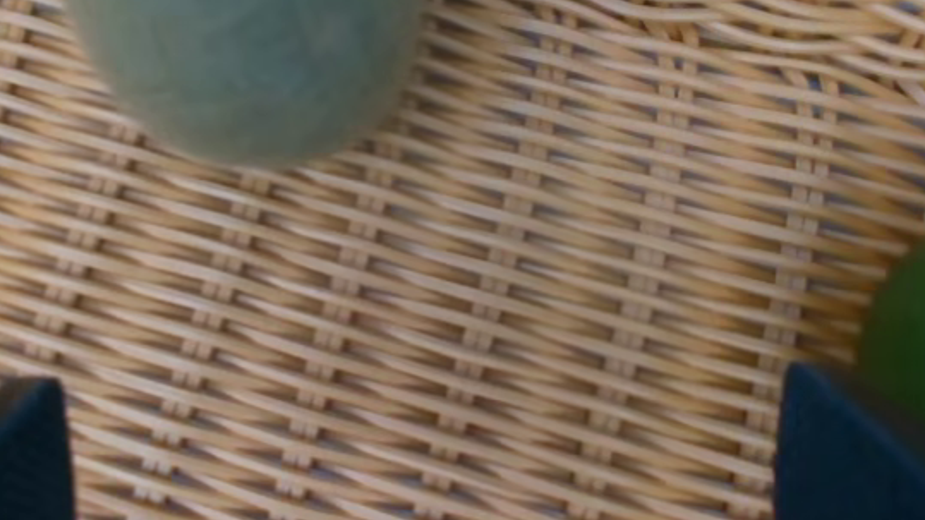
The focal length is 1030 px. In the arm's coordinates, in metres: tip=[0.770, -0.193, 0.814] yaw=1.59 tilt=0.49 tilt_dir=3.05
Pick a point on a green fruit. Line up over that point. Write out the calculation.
Green fruit: pixel (900, 342)
Where the gripper would land: (394, 368)
Offset right in the image ≈ 0.083 m
Offset up in the image ≈ 0.005 m
Image right, in the arm's axes = (cos(yaw), sin(yaw)) = (cos(1.59), sin(1.59)) = (-0.019, 1.000)
Image up, in the arm's axes = (-sin(yaw), cos(yaw)) = (-1.000, -0.019)
Move = offset right * image right + offset up * image up = 0.083 * (-0.019, 1.000) + 0.005 * (-1.000, -0.019) = (-0.007, 0.083) m
New position = tip + move = (0.770, -0.193) + (-0.007, 0.083) = (0.763, -0.110) m
Distance to move = sqrt((-0.007)^2 + 0.083^2) = 0.083 m
Lined up before moving (within 0.02 m)? 0.083 >= 0.02, so no
